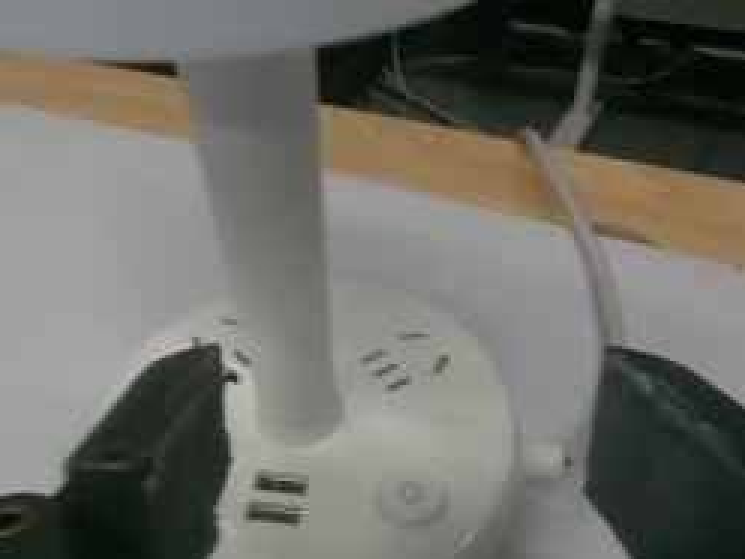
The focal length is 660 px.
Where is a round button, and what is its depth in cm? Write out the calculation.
Pixel: (410, 491)
Edge pixels: (380, 495), (443, 495)
Size in pixels = 443 - 380 = 63 px
Physical size ≈ 1.5 cm
Distance = focal length · physical size / size in pixels = 660 · 1.5 / 63 = 15.7 cm
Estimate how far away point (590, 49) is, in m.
1.484
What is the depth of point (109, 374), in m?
0.233
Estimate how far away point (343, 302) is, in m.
0.208
